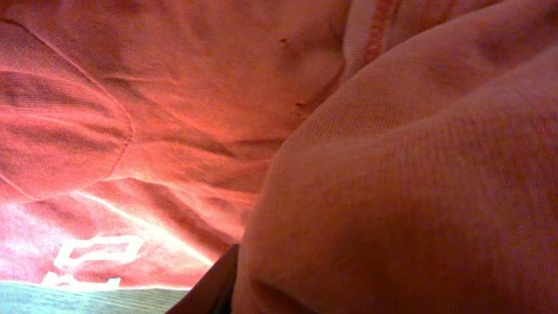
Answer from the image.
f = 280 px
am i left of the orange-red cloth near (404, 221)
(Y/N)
Y.
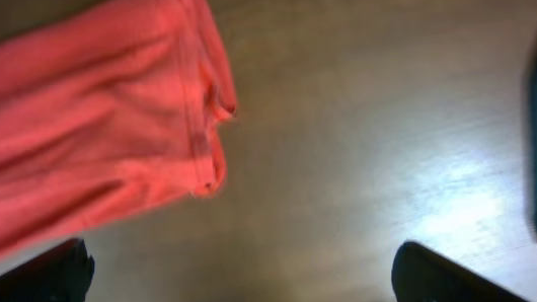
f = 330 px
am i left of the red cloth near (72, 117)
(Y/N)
N.
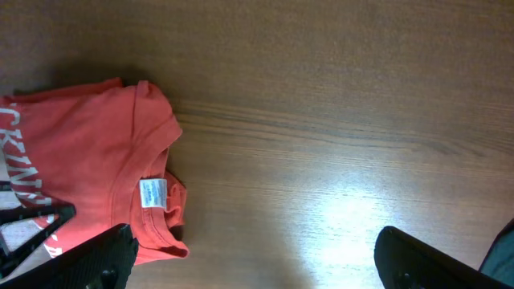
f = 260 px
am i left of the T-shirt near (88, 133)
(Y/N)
N.
